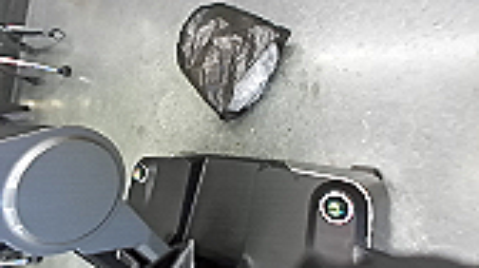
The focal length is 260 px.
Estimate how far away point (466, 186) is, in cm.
57.7
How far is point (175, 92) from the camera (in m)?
1.106
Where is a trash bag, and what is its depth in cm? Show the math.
Position in the image: (232, 41)
Endpoints: (181, 37), (266, 79)
Span in the image = √((266 − 181)² + (79 − 37)²) = 95 px
True span ≈ 30.1 cm
Depth = focal length × true span / span in the image = 260 × 30.1 / 95 = 82.4 cm
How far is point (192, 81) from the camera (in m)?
0.843
